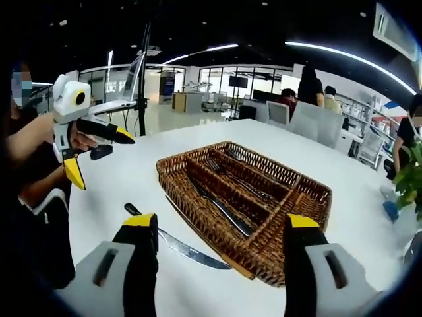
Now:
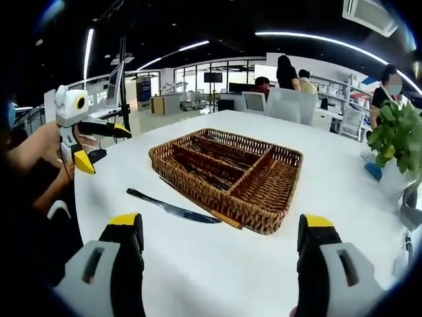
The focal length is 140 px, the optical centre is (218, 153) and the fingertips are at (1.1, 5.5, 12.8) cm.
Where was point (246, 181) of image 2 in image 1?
[269, 223]
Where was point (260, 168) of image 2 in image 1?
[285, 203]
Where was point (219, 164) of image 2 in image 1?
[239, 196]
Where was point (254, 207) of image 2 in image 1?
[277, 266]
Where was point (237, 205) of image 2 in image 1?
[256, 260]
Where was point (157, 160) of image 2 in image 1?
[164, 177]
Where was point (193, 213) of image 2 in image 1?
[199, 253]
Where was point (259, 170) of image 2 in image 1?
[284, 205]
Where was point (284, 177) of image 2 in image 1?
[308, 216]
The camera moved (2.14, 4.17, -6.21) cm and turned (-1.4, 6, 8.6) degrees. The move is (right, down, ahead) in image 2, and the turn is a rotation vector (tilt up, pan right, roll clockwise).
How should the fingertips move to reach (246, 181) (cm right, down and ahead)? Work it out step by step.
In image 1: (269, 223)
Lens distortion: too large to triangulate
Depth by eye ≈ 27.1 cm
Right of the camera ≈ 5.6 cm
Down from the camera ≈ 5.5 cm
Offset = (right, down, depth) - fingertips = (5.6, 5.5, 27.1) - (1.1, 5.5, 12.8) = (4.5, 0.0, 14.3) cm
Would the fingertips close on that exact spot? no
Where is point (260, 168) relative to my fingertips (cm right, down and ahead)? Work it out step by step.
In image 1: (285, 203)
Lens distortion: too large to triangulate
Depth by eye ≈ 33.0 cm
Right of the camera ≈ 10.3 cm
Down from the camera ≈ 3.5 cm
Offset = (right, down, depth) - fingertips = (10.3, 3.5, 33.0) - (1.1, 5.5, 12.8) = (9.2, -2.0, 20.2) cm
Would the fingertips close on that exact spot? no
